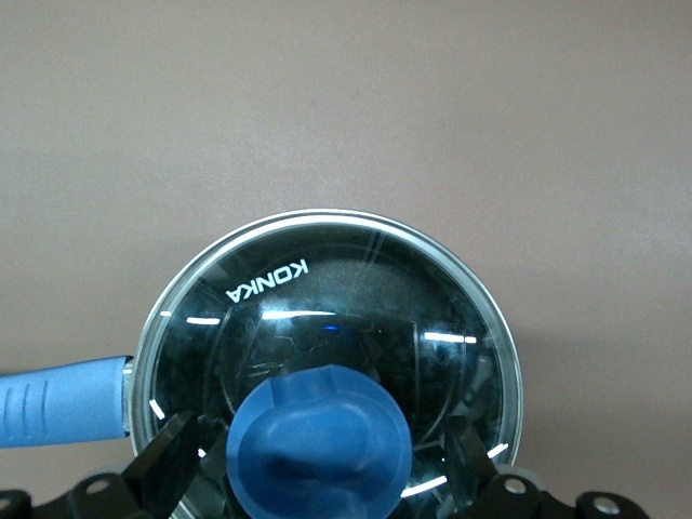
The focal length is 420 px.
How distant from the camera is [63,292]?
10.51 inches

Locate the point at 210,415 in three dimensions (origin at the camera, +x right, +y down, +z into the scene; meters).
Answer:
(-0.059, 0.065, 0.178)

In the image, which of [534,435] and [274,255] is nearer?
[274,255]

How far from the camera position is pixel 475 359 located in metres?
0.175

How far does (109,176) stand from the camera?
26.6 cm

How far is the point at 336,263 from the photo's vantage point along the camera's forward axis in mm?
174

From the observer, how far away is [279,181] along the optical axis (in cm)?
26.4

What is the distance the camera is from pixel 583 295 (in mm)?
263

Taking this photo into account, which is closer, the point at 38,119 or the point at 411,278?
the point at 411,278

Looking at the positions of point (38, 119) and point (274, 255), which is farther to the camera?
point (38, 119)

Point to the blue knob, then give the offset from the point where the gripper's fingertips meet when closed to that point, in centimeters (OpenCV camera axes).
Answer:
[322, 443], offset (0.2, -0.6, -3.3)

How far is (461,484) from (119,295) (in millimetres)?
234

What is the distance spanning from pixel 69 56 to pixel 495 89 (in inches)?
10.67

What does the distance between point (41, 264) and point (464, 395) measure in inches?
10.56

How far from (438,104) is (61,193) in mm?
247

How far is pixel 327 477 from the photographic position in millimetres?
133

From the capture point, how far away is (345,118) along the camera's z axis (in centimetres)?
26.3

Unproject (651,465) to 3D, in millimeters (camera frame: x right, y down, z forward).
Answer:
(192, 128, 265)
